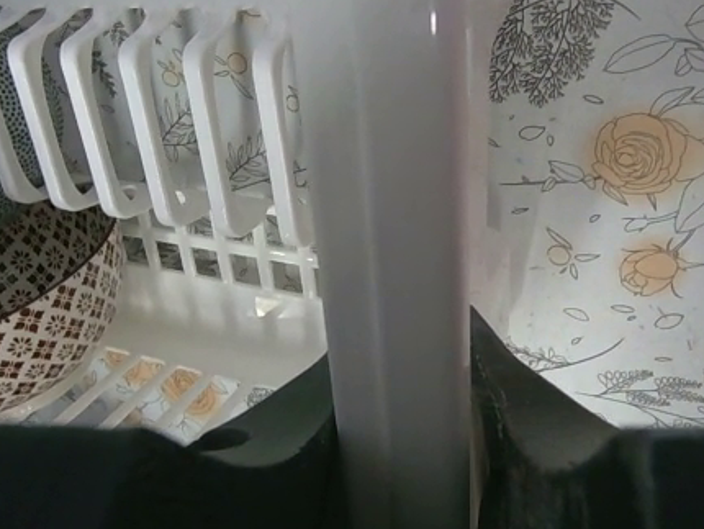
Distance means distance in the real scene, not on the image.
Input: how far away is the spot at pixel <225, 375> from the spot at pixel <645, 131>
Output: Roughly 8.1in.
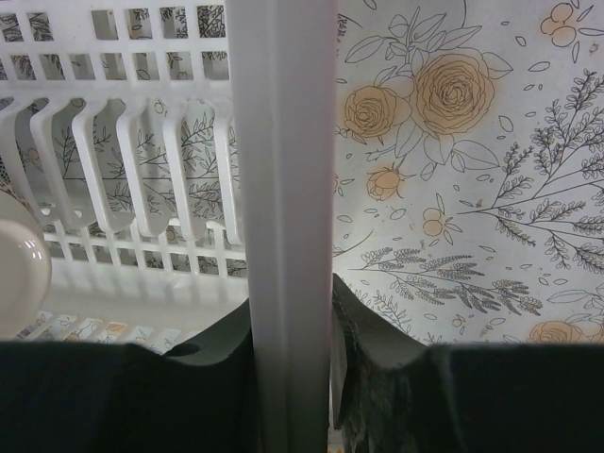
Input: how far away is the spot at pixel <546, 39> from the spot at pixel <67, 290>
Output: Roughly 13.9in.
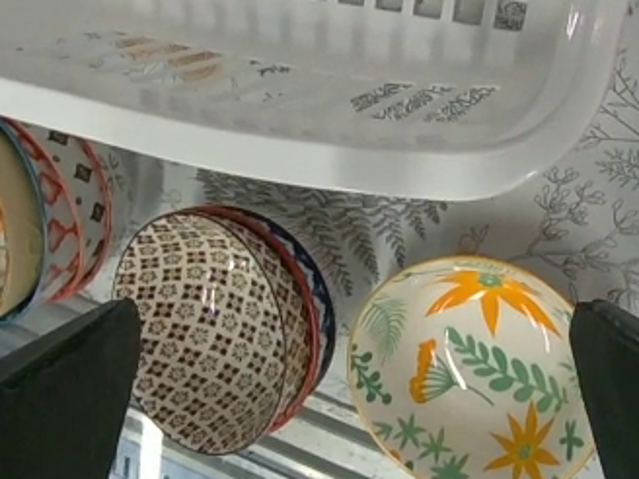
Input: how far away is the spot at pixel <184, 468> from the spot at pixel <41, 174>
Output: Roughly 9.3in.
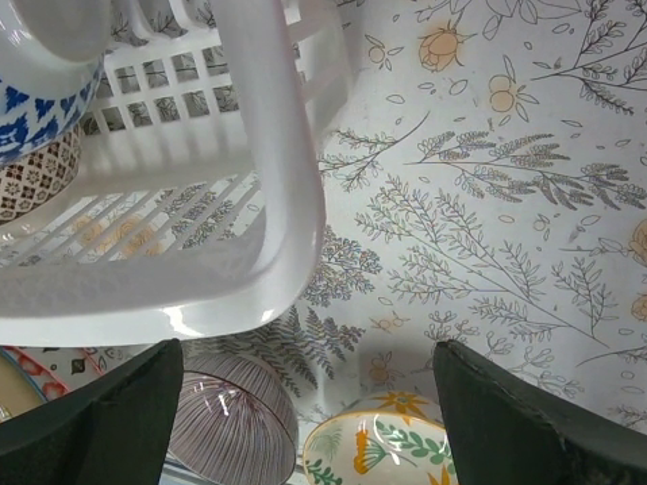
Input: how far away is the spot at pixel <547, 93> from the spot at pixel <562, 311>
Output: Roughly 4.8in.
